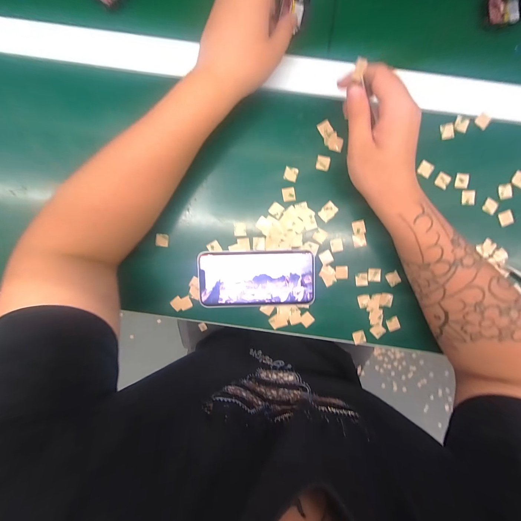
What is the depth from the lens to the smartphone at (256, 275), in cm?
31.5
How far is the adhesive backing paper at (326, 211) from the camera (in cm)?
31.1
